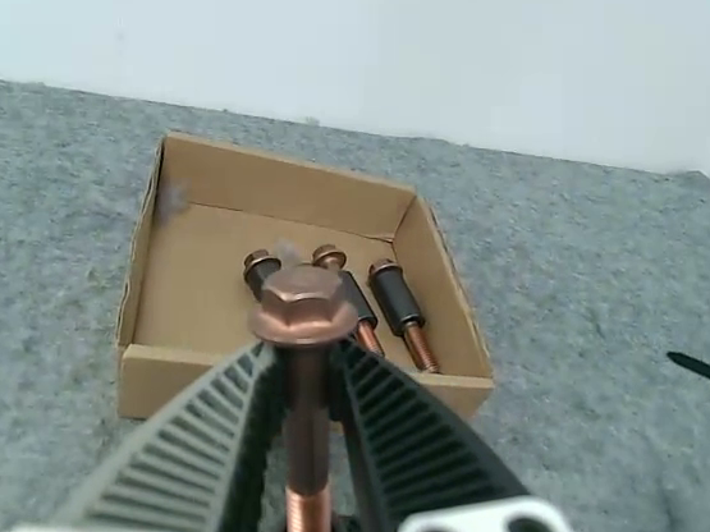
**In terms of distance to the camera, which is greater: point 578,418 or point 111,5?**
Point 111,5

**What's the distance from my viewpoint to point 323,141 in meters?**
Approx. 0.459 meters

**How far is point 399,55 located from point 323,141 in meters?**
Approx. 0.096 meters

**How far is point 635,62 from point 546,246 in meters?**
Approx. 0.255 meters

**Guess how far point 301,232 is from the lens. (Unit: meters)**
Approx. 0.347 meters

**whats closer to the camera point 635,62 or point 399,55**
Point 399,55

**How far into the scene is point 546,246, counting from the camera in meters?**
Approx. 0.434 meters

